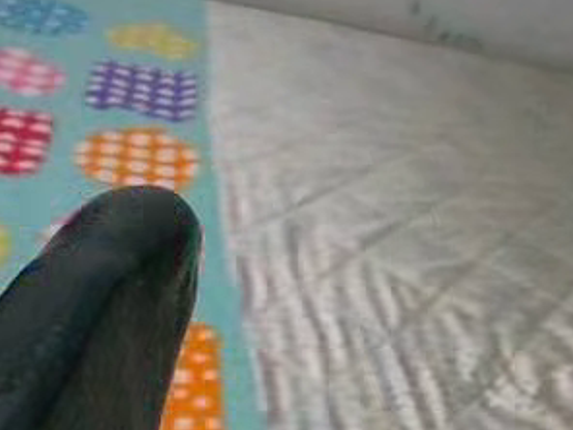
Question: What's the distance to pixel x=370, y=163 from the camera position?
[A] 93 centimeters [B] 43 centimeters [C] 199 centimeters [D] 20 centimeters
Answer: A

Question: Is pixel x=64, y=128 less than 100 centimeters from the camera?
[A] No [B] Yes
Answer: B

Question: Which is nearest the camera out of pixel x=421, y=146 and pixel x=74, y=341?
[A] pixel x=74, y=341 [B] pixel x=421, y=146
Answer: A

